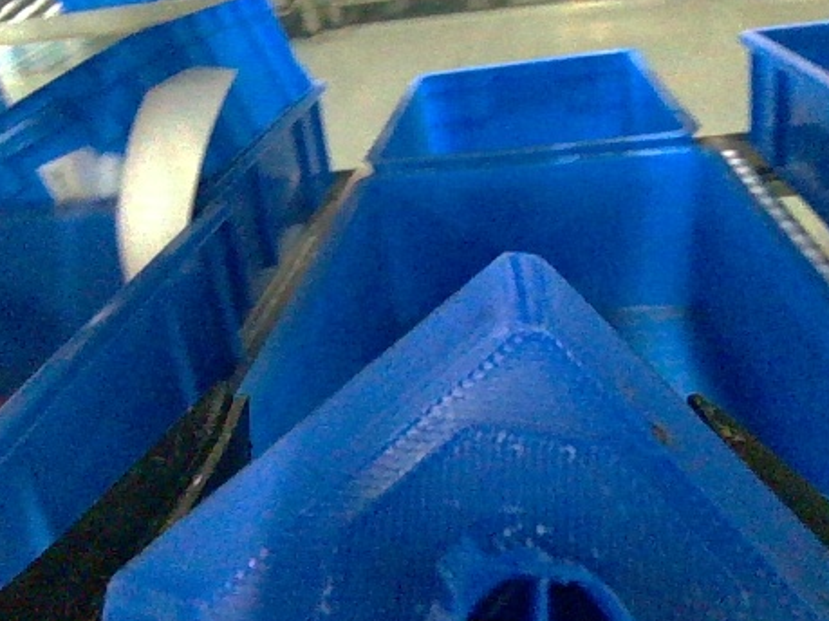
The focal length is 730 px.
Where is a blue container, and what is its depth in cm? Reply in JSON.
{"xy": [598, 83], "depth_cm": 101.6}
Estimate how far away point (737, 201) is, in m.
0.532
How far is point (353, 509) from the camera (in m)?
0.062
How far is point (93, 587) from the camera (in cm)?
6.3
